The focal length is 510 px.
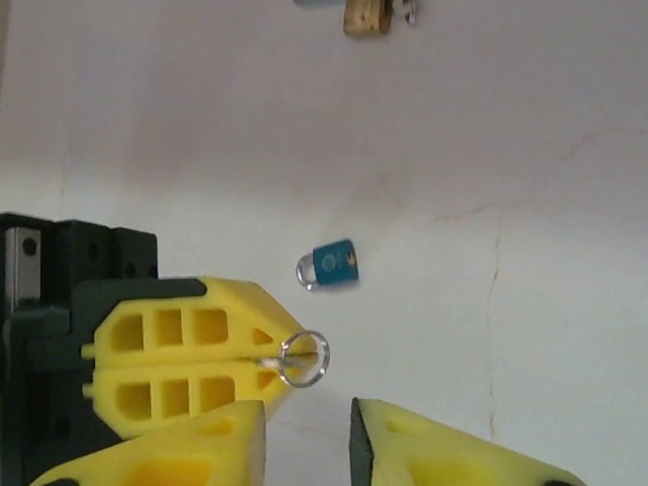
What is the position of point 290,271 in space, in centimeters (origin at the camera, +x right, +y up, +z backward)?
(-2.3, -1.9, -33.8)

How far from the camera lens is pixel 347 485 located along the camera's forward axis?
0.999 feet

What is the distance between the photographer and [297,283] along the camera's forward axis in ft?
1.096

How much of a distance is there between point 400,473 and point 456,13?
0.877 feet

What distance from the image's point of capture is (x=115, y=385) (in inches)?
5.68

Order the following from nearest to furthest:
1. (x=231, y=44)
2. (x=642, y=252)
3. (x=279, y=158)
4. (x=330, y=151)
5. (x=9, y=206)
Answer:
(x=642, y=252), (x=330, y=151), (x=279, y=158), (x=231, y=44), (x=9, y=206)

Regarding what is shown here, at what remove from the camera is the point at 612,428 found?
22.6cm

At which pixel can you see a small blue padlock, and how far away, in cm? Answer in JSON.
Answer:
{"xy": [335, 265], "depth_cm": 30.4}

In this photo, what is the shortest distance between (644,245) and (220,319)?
182 millimetres

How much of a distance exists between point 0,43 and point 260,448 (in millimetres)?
791

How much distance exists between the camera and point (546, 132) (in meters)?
0.247

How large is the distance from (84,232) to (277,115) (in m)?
0.197

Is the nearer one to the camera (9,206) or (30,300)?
(30,300)

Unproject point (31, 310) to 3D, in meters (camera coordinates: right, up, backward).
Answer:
(-0.088, -0.020, -0.150)

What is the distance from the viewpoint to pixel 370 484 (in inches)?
2.90

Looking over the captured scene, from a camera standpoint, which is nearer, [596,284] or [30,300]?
[30,300]

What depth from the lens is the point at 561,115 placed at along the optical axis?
24.3cm

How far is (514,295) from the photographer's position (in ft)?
0.828
